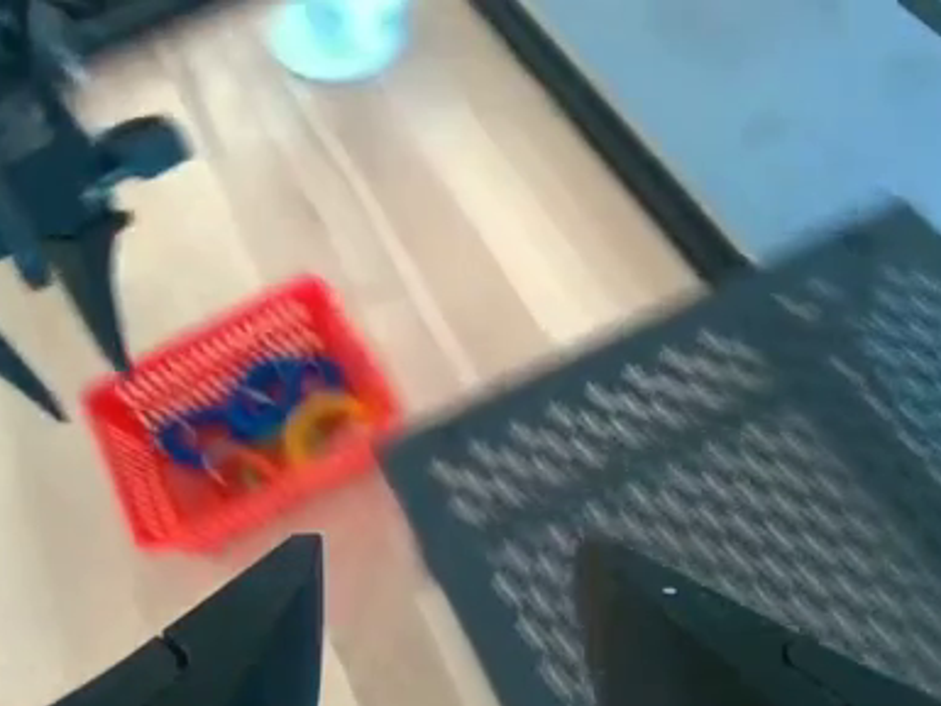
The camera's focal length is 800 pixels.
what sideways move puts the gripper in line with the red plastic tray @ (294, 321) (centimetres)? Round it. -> left by 6 centimetres
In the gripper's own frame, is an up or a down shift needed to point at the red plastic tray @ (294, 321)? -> down
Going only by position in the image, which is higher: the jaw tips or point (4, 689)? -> the jaw tips
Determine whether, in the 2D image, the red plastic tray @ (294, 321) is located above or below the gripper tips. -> above
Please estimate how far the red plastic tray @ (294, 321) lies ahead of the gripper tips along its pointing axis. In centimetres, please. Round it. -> 36 centimetres
